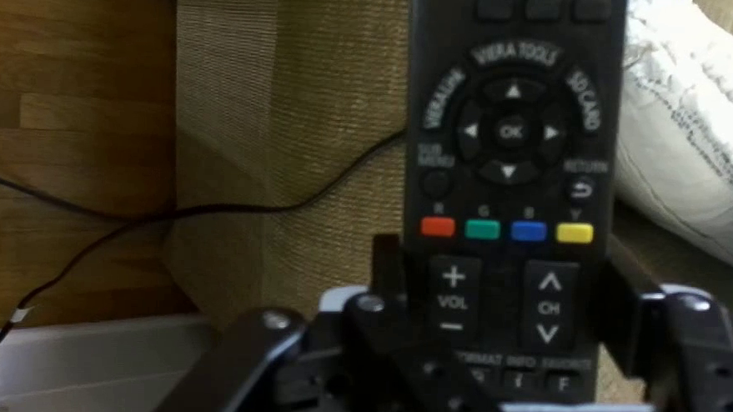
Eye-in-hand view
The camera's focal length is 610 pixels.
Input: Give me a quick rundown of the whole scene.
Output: A dark TV remote is held upright in front of the camera by a black gripper, with its arrow pad, colored buttons and volume and channel keys visible. Behind it is a tan, textured surface with a black cable running across it and a white, wrinkled item with printed text on the right. Wooden flooring shows on the left.
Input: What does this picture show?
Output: A black gripper holding a TV remote over a tan textured surface, with a wooden floor off to the left.
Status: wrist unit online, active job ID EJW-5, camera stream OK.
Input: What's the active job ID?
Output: EJW-5
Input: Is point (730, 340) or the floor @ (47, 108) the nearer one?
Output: point (730, 340)
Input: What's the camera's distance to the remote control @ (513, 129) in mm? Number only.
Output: 143
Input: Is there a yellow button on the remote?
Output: Yes, there is.
